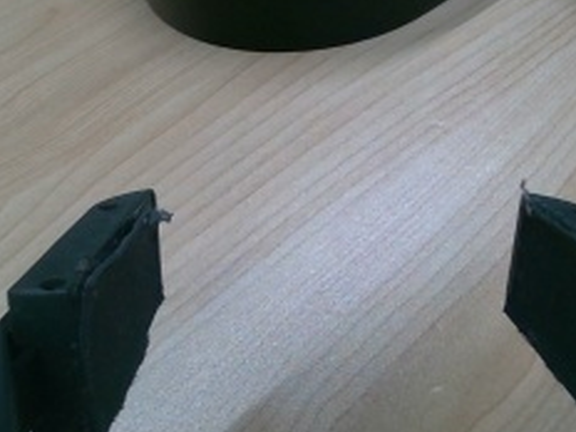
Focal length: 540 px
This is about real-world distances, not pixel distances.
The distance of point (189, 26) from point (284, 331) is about 5.1 in.
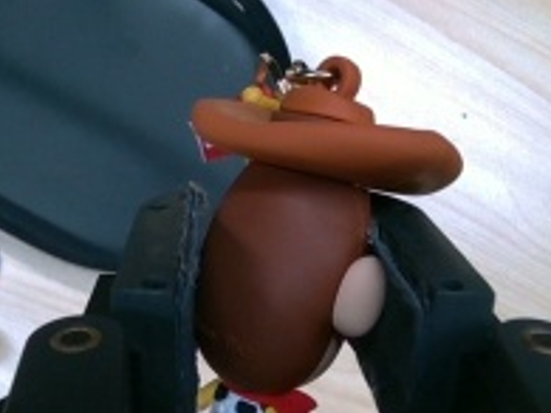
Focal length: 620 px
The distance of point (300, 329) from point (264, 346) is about 0.2 in.
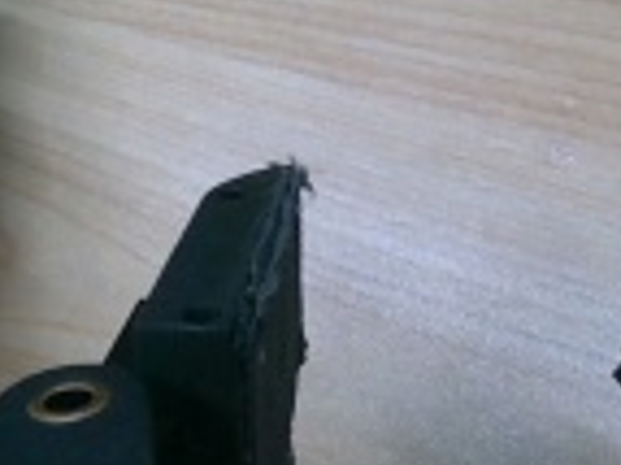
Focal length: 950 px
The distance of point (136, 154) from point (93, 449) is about 3.9 in.
